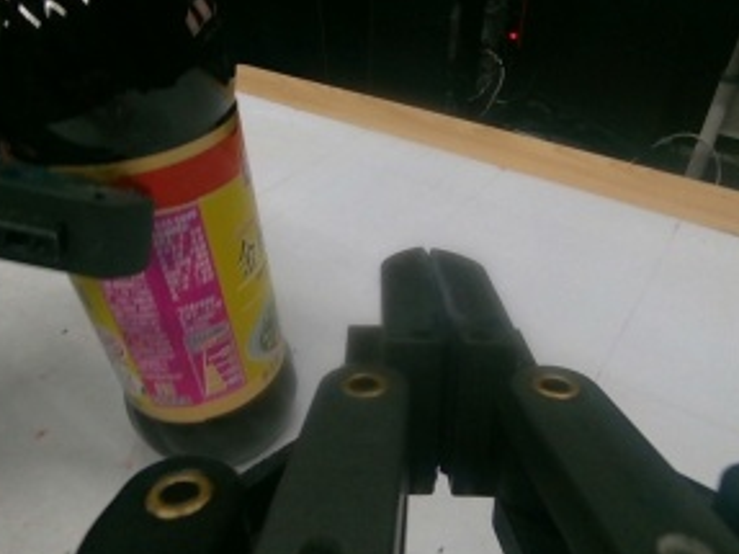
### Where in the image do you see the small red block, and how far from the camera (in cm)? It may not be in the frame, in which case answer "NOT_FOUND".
NOT_FOUND

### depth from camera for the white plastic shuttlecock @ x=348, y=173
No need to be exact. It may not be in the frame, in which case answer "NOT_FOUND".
NOT_FOUND

### Where in the image do you see the bottle, and how far from the camera (in cm)? It may not be in the frame, in which case answer "NOT_FOUND".
x=186, y=292, 16 centimeters

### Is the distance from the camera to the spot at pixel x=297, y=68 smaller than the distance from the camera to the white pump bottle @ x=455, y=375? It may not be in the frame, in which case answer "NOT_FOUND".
NOT_FOUND

